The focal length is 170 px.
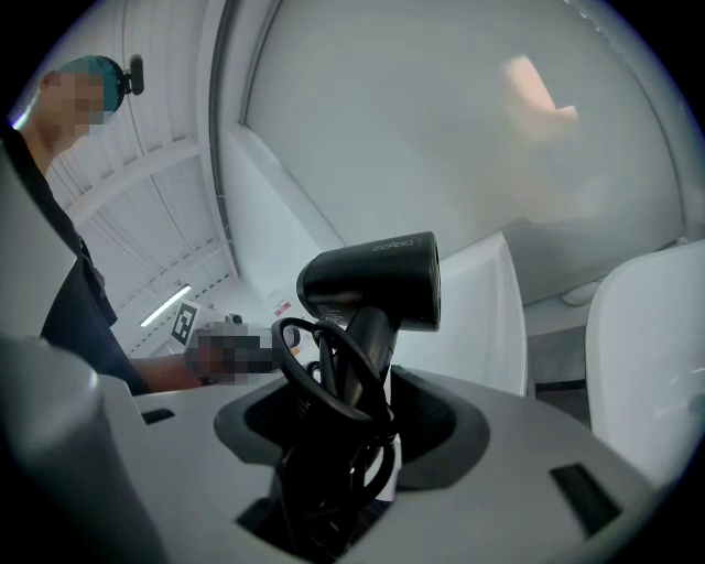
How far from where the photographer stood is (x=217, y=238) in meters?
2.245

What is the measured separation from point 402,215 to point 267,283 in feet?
7.295

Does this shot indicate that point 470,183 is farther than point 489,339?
Yes

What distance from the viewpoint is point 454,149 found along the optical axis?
1.362ft

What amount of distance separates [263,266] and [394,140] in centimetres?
190.5

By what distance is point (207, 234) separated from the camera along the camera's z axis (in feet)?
6.561

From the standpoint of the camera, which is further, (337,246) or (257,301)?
(257,301)

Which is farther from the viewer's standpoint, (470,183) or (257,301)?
(257,301)

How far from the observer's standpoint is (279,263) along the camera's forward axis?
1.499 metres

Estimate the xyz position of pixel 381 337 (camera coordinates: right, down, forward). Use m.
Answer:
(0.019, 0.036, 0.105)

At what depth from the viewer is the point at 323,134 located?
25.77 inches

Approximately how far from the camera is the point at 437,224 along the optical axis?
605 mm

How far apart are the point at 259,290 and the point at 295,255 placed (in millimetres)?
2525

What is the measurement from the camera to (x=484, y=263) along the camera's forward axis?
42.4 centimetres

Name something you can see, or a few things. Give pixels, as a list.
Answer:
- coiled cord (318, 375)

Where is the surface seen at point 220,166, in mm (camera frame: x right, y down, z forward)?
(-1306, -1147, 1193)

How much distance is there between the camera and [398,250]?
11.3 centimetres

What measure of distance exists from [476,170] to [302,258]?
1.070 m
